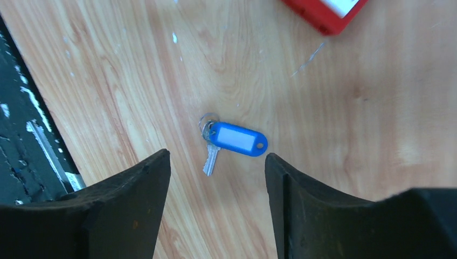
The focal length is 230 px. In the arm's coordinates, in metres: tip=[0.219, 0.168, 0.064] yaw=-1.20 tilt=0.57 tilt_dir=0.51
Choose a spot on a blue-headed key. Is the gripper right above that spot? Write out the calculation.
Blue-headed key: pixel (236, 138)
Where the gripper would land: (224, 135)
Gap right in the picture ~ 0.011 m
Gap up in the picture ~ -0.003 m
Picture right, in the arm's axes = (cos(yaw), sin(yaw)) = (cos(-1.20), sin(-1.20)) = (0.362, -0.932)
Picture up, in the arm's axes = (-sin(yaw), cos(yaw)) = (0.932, 0.362)
Move = gap right * picture right + gap up * picture up = 0.011 * (0.362, -0.932) + (-0.003) * (0.932, 0.362) = (0.001, -0.011) m
Target = tip + move = (0.219, 0.168) + (0.001, -0.011) = (0.220, 0.157) m
Distance to move = sqrt(0.001**2 + (-0.011)**2) = 0.011 m
Lined up (within 0.02 m)? 0.011 < 0.02, so yes
